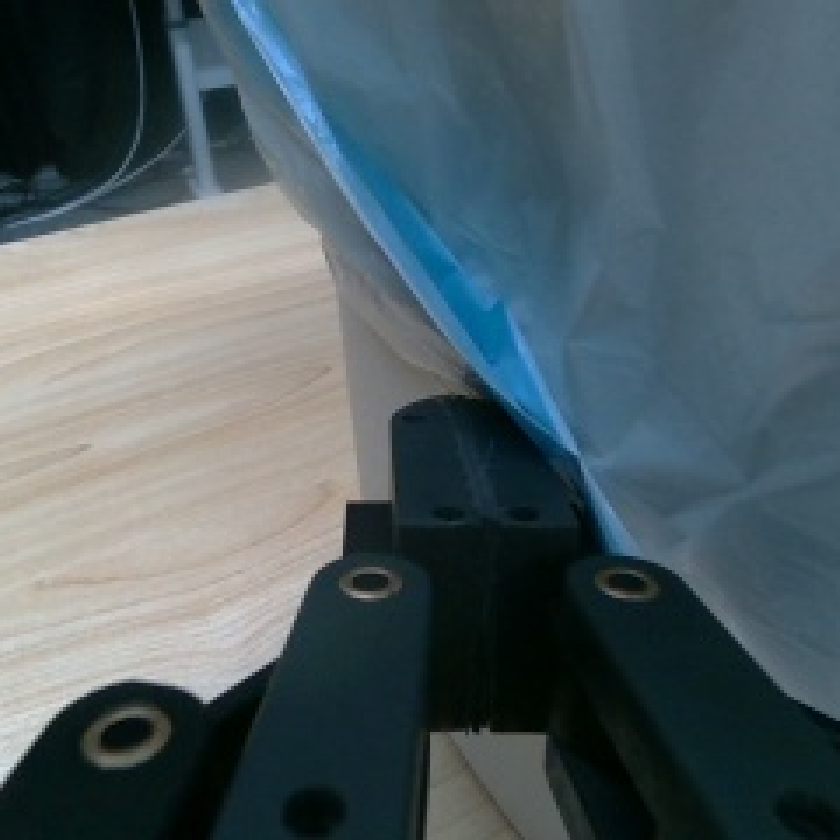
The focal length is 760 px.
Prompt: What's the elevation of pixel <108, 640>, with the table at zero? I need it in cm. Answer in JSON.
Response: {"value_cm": 0.0}

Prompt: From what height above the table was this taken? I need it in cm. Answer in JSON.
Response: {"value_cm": 19.5}

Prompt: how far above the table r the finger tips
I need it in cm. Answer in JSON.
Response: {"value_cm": 11.2}

